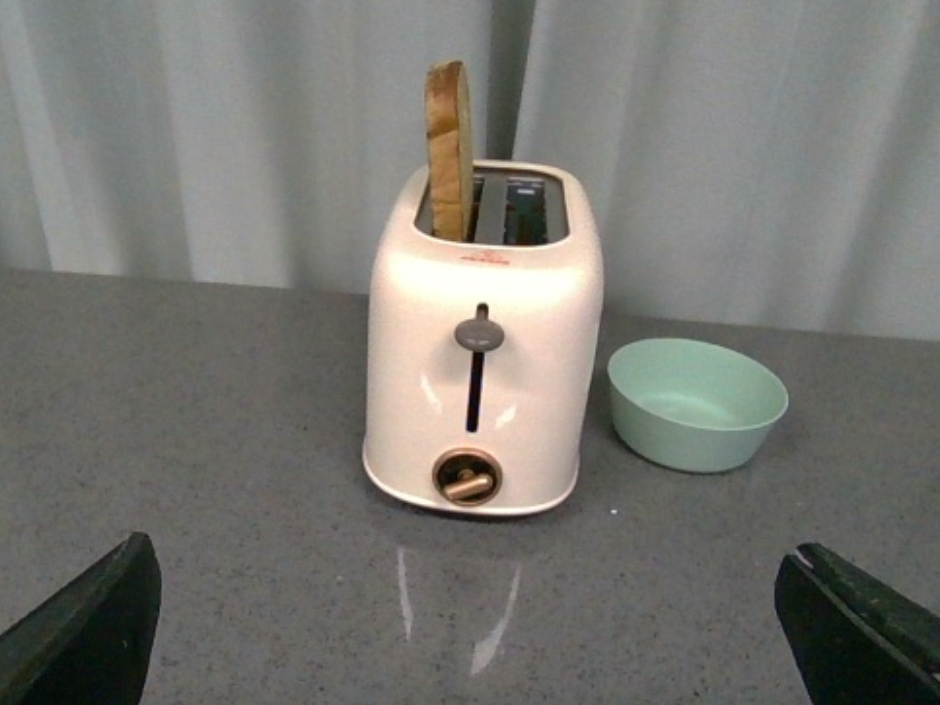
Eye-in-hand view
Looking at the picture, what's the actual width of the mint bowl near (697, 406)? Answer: Maybe 11.6 cm.
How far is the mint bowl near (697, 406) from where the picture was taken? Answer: Somewhere near 58.9 cm.
